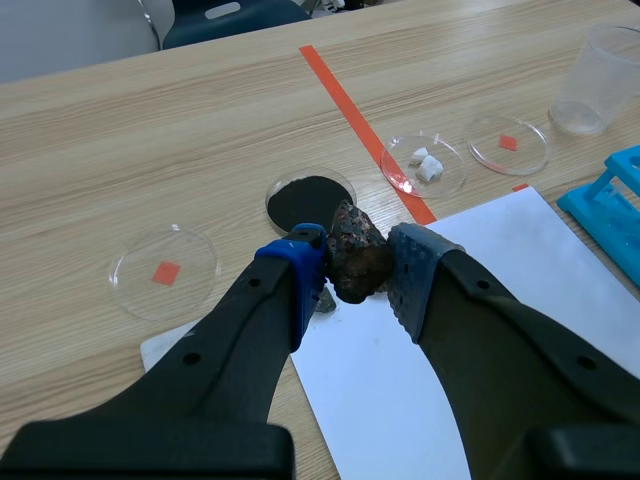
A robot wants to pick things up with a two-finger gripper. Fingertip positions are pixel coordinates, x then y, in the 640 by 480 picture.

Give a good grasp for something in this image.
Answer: [[406, 150], [441, 185]]

